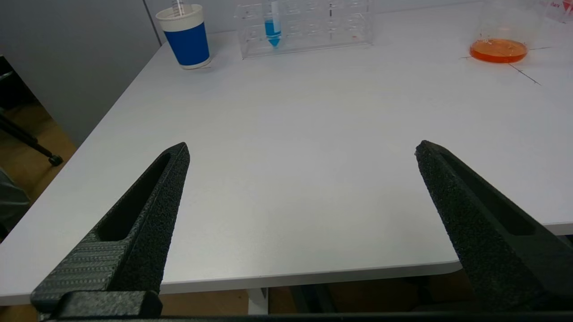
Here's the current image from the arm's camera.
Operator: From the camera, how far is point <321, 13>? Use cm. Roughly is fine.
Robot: 64
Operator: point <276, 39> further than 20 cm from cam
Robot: yes
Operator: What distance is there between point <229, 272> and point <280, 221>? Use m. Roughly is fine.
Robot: 0.06
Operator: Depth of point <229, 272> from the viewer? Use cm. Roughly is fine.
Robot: 22
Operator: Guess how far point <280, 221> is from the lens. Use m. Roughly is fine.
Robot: 0.25
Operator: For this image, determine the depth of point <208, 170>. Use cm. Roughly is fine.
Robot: 31
